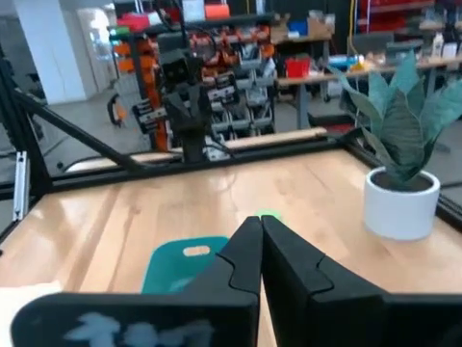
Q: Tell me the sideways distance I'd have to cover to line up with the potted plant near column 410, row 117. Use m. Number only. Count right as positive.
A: +0.193
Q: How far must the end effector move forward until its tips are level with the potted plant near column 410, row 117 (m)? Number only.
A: 0.254
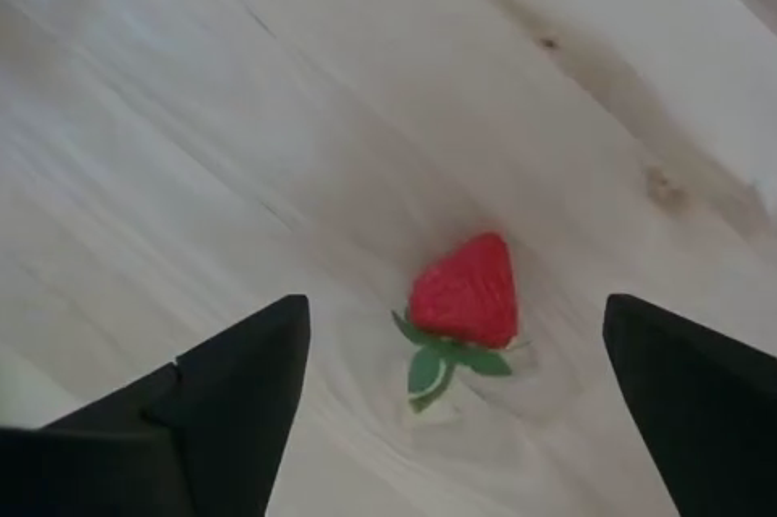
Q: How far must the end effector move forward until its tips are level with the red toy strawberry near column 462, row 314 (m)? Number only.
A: 0.030
